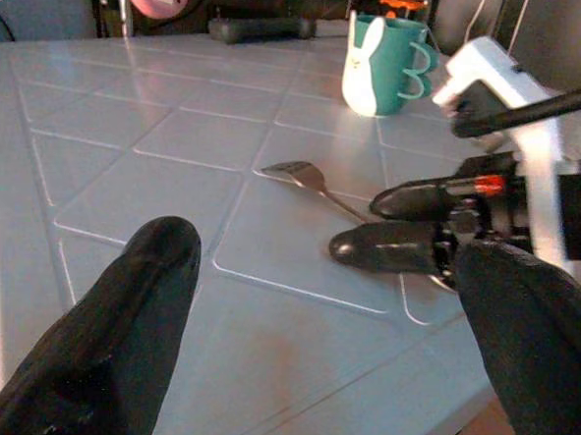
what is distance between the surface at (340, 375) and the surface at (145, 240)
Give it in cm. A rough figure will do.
approx. 11 centimeters

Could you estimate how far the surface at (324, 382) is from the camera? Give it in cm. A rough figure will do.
approx. 16 centimeters

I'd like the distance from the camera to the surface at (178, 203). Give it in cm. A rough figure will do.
approx. 26 centimeters

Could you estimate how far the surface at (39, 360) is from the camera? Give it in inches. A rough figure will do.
approx. 2 inches

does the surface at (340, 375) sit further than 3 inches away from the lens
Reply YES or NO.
YES

